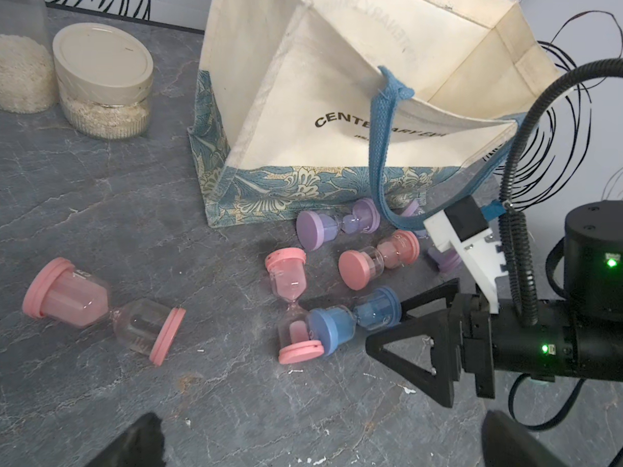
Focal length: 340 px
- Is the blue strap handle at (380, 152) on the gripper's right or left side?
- Right.
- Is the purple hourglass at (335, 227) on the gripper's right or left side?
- Right.
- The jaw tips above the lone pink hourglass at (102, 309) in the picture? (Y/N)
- N.
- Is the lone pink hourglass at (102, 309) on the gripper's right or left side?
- Left.
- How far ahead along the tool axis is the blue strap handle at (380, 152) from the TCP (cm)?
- ~20.6 cm.
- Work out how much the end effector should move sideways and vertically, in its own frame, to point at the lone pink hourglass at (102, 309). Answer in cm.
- Left: 17.1 cm / down: 8.5 cm.
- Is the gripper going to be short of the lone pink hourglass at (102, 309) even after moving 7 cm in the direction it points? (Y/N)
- Y.
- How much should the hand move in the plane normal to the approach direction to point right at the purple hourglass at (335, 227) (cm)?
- Right: 1.8 cm / down: 9.3 cm.
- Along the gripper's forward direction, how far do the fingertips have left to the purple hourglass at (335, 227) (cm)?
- ~29.9 cm.
